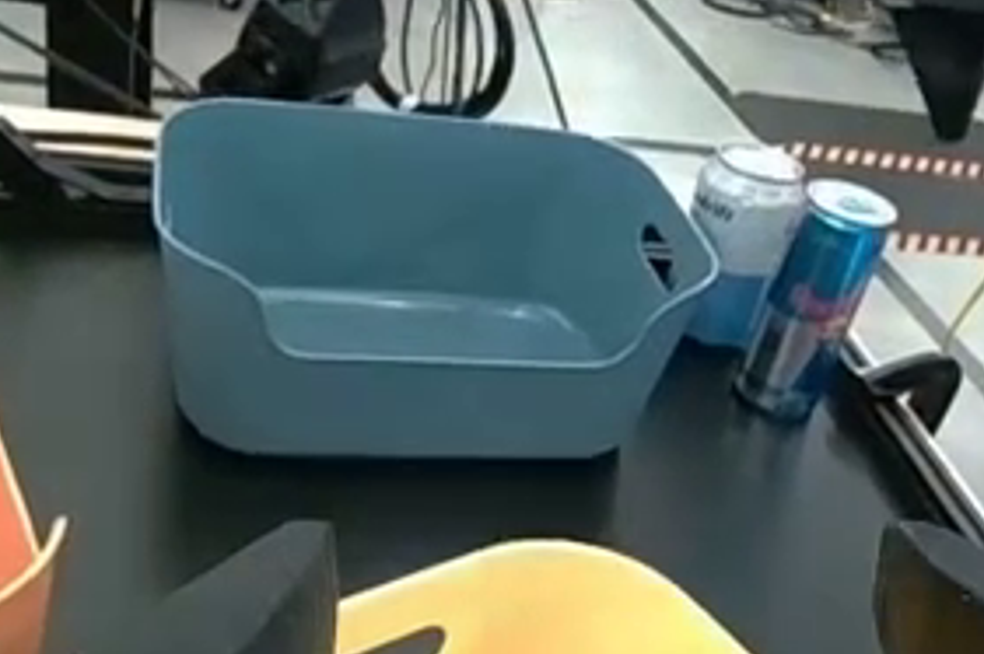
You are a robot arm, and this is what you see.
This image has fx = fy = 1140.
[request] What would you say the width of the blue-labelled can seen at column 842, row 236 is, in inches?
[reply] 2.0 in
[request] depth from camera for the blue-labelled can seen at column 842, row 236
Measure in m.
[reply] 0.633 m
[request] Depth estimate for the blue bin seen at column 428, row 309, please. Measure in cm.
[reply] 71.1 cm
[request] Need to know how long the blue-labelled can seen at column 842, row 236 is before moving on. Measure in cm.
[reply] 14.4 cm
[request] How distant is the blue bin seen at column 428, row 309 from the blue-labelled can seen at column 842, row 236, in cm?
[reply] 25.0 cm
